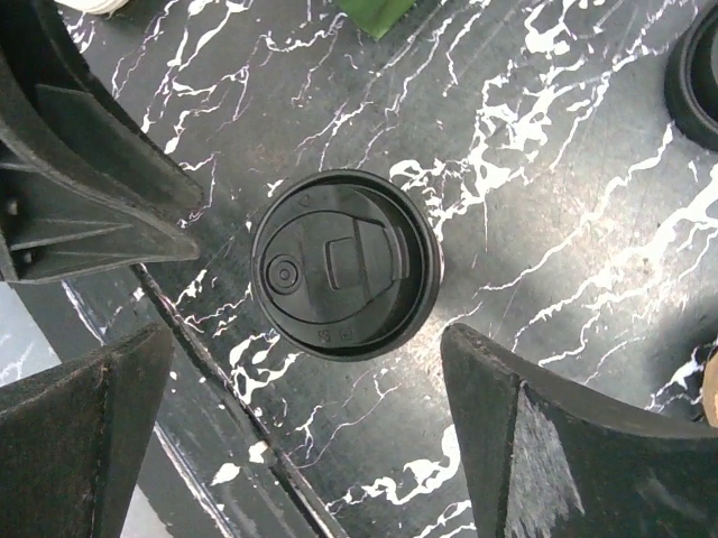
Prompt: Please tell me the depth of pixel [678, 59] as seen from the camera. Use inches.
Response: 10.3 in

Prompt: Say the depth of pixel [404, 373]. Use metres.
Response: 0.328 m

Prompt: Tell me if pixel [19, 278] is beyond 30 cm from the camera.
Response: No

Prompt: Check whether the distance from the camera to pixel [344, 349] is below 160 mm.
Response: No

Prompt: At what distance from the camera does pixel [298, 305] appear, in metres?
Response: 0.215 m

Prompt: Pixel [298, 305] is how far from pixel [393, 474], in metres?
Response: 0.179 m

